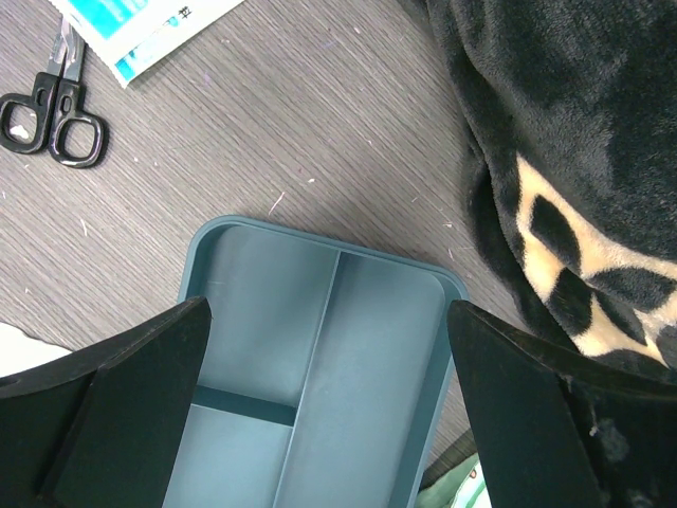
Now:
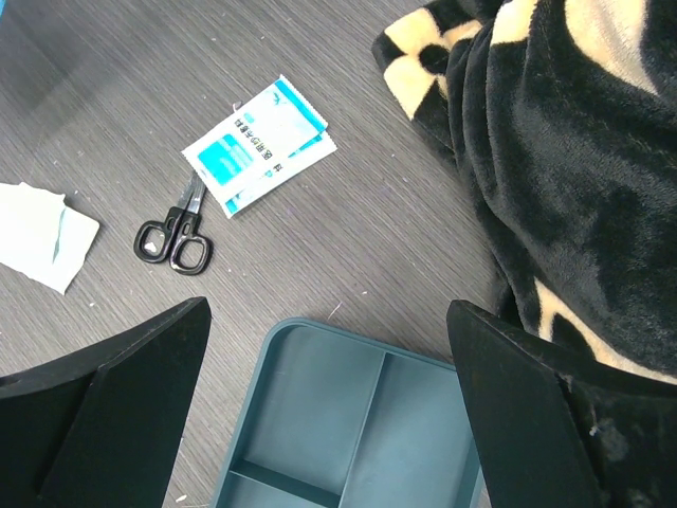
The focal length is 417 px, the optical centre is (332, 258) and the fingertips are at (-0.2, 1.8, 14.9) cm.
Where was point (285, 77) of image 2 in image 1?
out of view
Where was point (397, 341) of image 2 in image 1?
[352, 237]
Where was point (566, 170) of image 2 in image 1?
out of view
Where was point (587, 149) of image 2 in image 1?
out of view
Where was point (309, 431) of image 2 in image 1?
[256, 344]
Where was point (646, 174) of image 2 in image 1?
out of view
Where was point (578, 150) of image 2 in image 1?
out of view
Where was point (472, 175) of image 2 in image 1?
[448, 16]
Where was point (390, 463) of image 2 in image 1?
[349, 369]
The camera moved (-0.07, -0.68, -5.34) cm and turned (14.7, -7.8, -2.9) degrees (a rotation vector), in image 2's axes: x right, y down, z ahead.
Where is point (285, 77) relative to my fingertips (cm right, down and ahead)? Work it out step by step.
Same point in image 1: out of view, so can't triangulate
Estimated depth ≈ 33.8 cm
Right of the camera ≈ -3.9 cm
Down from the camera ≈ -14.8 cm
From the fingertips = (right, down, depth) - fingertips = (-3.9, -14.8, 33.8) - (-0.2, 1.8, 14.9) = (-3.7, -16.6, 18.9) cm
If I closed now, would that point be between the fingertips? no
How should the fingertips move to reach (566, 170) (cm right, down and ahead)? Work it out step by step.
Same point in image 1: out of view, so can't triangulate
Estimated depth ≈ 19.8 cm
Right of the camera = (x - centre x) · depth / focal length = (566 - 332) · 19.8 / 417 = 11.1 cm
Down from the camera = (y - centre y) · depth / focal length = (170 - 258) · 19.8 / 417 = -4.2 cm
From the fingertips = (right, down, depth) - fingertips = (11.1, -4.2, 19.8) - (-0.2, 1.8, 14.9) = (11.3, -6.0, 4.9) cm
If I closed now, would that point be between the fingertips? no
